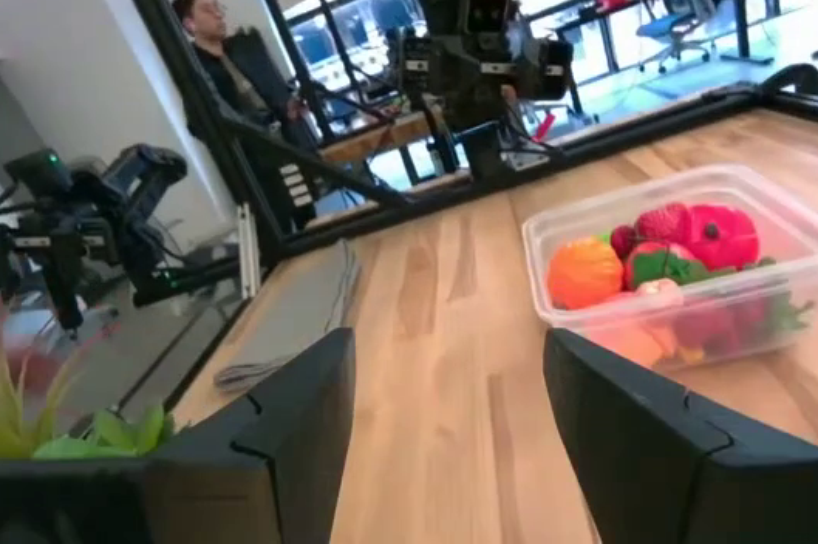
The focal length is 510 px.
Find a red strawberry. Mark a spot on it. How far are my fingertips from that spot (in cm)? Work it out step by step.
Where the fingertips would meet: pixel (465, 350), depth ~ 10.9 cm
Red strawberry: pixel (662, 224), depth ~ 35.7 cm
Forward = object depth - fingertip depth = 35.7 - 10.9 = 24.8 cm
Right of the fingertips ~ 16.5 cm
Down from the fingertips ~ -4.7 cm
Straight-line distance = sqrt(forward**2 + right**2 + down**2) = sqrt(24.8**2 + 16.5**2 + (-4.7)**2) = 30.2 cm
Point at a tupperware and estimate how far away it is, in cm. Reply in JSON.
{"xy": [804, 241], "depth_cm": 29.9}
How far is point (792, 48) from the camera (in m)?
3.588
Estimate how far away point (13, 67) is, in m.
3.559
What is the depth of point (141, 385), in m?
0.602
